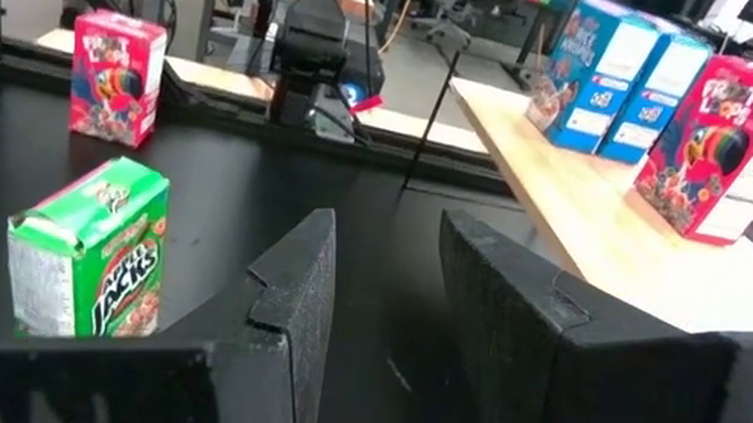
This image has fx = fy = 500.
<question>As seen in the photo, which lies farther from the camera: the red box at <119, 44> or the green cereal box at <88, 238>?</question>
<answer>Farther: the red box</answer>
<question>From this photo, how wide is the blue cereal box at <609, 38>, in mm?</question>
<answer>My estimate is 75 millimeters.</answer>
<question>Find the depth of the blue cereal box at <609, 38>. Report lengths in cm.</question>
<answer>Estimated at 40.5 centimeters.</answer>
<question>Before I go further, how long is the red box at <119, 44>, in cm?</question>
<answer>I'd say 12.7 centimeters.</answer>
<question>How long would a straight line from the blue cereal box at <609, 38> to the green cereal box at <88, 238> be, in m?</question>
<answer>I get 0.400 meters.</answer>
